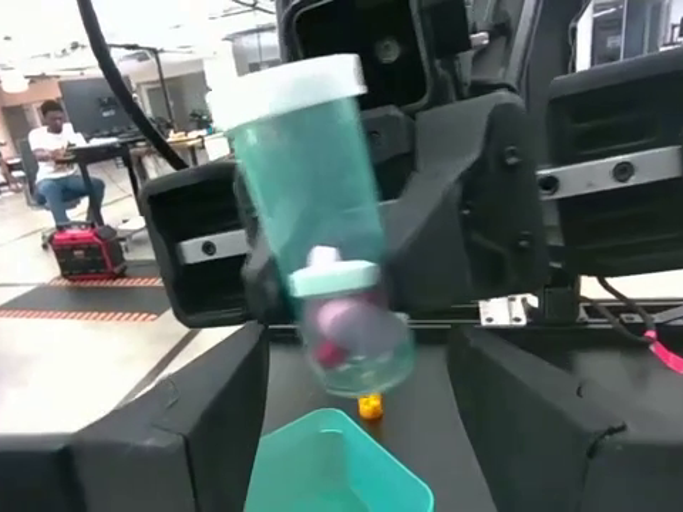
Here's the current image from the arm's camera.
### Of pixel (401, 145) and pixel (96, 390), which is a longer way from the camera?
pixel (96, 390)

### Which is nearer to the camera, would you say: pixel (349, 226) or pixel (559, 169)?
pixel (349, 226)

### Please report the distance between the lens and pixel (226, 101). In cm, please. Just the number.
8.2

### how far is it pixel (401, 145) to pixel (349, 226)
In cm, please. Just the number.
7.6

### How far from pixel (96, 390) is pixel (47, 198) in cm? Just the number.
219.2

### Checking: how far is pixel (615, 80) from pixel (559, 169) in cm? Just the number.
2.8

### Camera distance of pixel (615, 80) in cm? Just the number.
13.4

